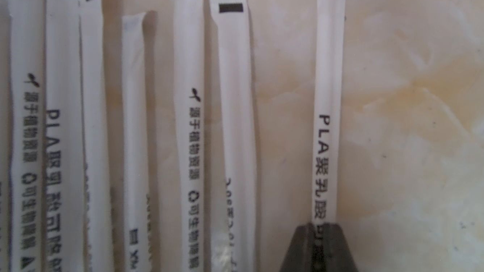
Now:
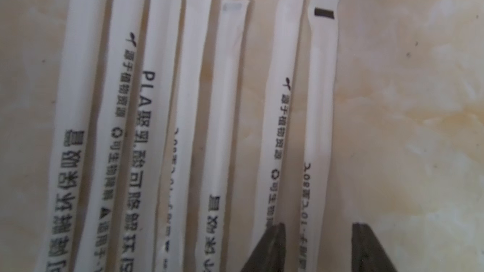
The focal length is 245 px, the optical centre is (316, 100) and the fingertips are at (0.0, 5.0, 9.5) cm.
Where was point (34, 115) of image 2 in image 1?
out of view
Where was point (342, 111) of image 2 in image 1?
[266, 113]
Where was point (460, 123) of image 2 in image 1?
[409, 101]
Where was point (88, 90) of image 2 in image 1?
out of view
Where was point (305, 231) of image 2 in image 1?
[233, 253]
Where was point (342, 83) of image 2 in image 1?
[263, 81]
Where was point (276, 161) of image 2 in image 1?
[193, 181]
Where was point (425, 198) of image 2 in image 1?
[376, 195]
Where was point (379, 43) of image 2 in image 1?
[300, 28]
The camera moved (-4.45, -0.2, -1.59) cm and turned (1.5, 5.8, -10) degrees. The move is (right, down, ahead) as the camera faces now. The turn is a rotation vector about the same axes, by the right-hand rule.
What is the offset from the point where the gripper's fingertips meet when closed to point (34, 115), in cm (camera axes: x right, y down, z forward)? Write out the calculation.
Match in image 1: out of view, so can't triangulate
Depth ≈ 10.2 cm
Right of the camera = (x − centre x) × depth / focal length = (34 − 316) × 10.2 / 245 = -11.7 cm
Down from the camera = (y − centre y) × depth / focal length = (115 − 100) × 10.2 / 245 = 0.6 cm
Offset = (right, down, depth) − fingertips = (-11.7, 0.6, 10.2) − (0.0, 5.0, 9.5) = (-11.7, -4.4, 0.7) cm
Between the fingers? no
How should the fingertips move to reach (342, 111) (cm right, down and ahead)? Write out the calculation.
Match in image 1: (266, 113)
Lens distortion: small
Without the rotation = (266, 113) rotated by (-1.5, -5.8, 10) degrees = (237, 109)
Disparity in x = 237 − 342 = -105 px
Pixels from centre = 237 − 316 = -79 px
Depth = (focal length × move right − pixels from centre × move ahead) / disparity = (245 × (-4.45) − (-79) × (-1.59)) / (-105) = (-1090.25 − 125.61) / (-105) = -1215.86 / (-105) = 11.6 cm
Right of the camera = (x − centre x) × depth / focal length = (342 − 316) × 11.6 / 245 = 1.2 cm
Down from the camera = (y − centre y) × depth / focal length = (111 − 100) × 11.6 / 245 = 0.5 cm
Offset = (right, down, depth) − fingertips = (1.2, 0.5, 11.6) − (0.0, 5.0, 9.5) = (1.2, -4.5, 2.1) cm
Between the fingers? no
